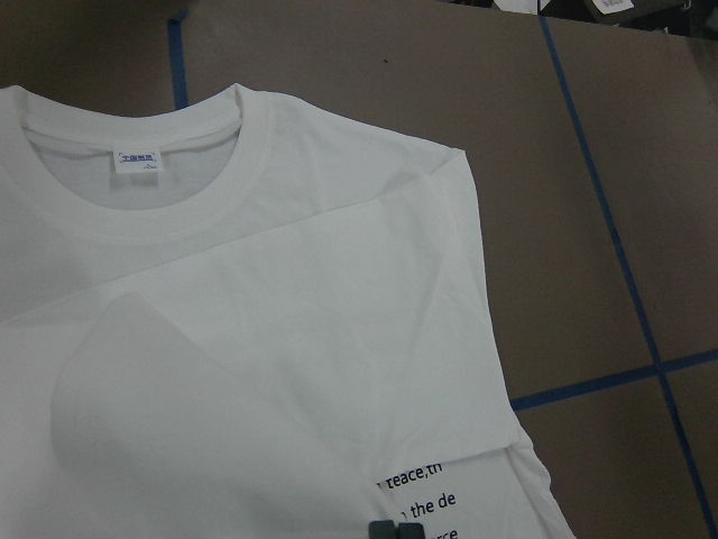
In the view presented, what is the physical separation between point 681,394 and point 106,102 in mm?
546

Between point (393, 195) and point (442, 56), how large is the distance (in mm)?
174

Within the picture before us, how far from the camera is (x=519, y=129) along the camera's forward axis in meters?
0.518

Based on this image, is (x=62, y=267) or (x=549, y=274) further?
(x=549, y=274)

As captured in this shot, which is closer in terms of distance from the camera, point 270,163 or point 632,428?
point 270,163

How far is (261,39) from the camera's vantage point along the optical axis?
17.23 inches

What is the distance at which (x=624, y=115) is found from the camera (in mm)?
588

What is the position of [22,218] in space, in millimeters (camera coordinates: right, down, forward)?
(-210, -34, 325)

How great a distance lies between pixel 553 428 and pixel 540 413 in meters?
0.016

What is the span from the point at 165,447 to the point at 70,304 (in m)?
0.106

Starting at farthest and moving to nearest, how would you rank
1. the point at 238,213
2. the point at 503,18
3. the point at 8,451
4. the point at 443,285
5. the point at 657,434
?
the point at 503,18, the point at 657,434, the point at 443,285, the point at 238,213, the point at 8,451

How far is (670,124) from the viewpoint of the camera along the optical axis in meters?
0.615

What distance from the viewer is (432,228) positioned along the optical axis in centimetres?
43.9

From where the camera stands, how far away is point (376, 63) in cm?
47.6

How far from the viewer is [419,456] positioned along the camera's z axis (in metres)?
0.367

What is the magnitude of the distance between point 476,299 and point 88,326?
28.5 centimetres

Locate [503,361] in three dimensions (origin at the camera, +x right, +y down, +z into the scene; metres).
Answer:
(0.117, 0.072, 0.425)

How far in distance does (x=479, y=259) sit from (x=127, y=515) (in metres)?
0.315

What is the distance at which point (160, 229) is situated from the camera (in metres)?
0.356

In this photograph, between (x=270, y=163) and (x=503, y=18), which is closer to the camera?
(x=270, y=163)

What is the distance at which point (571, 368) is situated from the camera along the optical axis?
1.467 feet

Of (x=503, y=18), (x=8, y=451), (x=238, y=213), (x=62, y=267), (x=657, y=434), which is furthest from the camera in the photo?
(x=503, y=18)

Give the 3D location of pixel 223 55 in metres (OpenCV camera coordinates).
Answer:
(-0.109, -0.174, 0.419)
